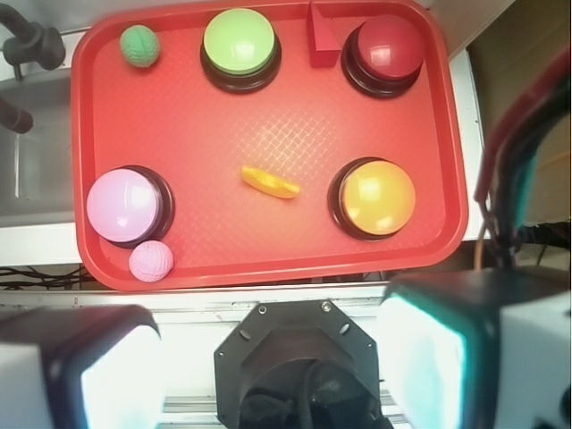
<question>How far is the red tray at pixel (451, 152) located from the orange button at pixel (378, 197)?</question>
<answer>Approx. 11.1 cm.</answer>
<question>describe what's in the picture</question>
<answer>A red tray seen from above holds four round dome buttons in green, red, orange and pale purple, plus a green ball, a pink ball, a red wedge-shaped block and a small yellow elongated piece, with the gripper at the bottom edge.</answer>
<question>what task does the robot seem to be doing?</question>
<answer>It looks set up to press buttons or pick up small objects, though no action is clearly underway yet.</answer>
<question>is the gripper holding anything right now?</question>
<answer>No, nothing is held between the gripper fingers.</answer>
